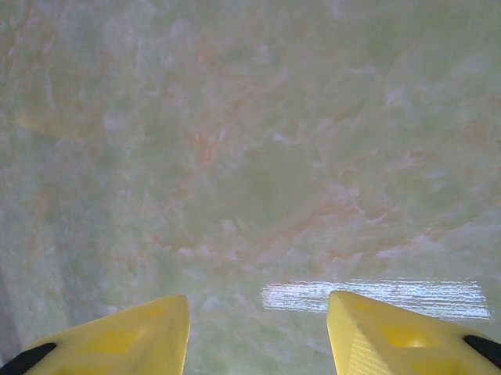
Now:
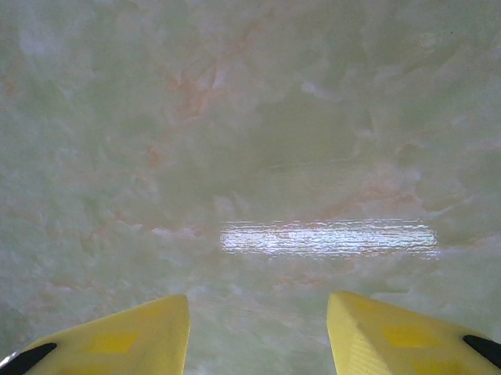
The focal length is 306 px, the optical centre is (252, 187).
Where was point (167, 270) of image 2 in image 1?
[189, 285]
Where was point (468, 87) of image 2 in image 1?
[376, 128]
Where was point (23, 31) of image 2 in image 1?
[106, 115]
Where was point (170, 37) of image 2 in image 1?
[192, 112]
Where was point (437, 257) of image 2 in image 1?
[384, 257]
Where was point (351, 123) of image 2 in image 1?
[307, 158]
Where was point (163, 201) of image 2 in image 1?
[187, 226]
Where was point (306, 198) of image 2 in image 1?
[284, 216]
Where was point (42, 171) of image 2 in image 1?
[106, 208]
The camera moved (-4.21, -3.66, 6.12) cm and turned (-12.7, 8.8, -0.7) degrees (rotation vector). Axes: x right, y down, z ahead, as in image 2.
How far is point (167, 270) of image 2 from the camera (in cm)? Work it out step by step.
In image 1: (189, 285)
Lens distortion: small
Corrected for the turn = (189, 285) rotated by (12.7, -8.8, 0.7) degrees = (141, 216)
Disparity in y = 216 - 270 = -54 px
Pixels from centre = 216 - 187 = 29 px
Depth = (focal length * move down - pixels from centre * move ahead) / disparity = (306 * (-3.66) - 29 * 6.12) / (-54) = (-1119.96 - 177.48) / (-54) = -1297.44 / (-54) = 24.0 cm
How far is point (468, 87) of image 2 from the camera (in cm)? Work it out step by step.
In image 1: (376, 128)
Lens distortion: small
Corrected for the turn = (376, 128) rotated by (12.7, -8.8, 0.7) degrees = (332, 59)
Disparity in x = 332 - 468 = -136 px
Pixels from centre = 332 - 252 = 80 px
Depth = (focal length * move right - pixels from centre * move ahead) / disparity = (306 * (-4.21) - 80 * 6.12) / (-136) = (-1288.26 - 489.6) / (-136) = -1777.86 / (-136) = 13.1 cm
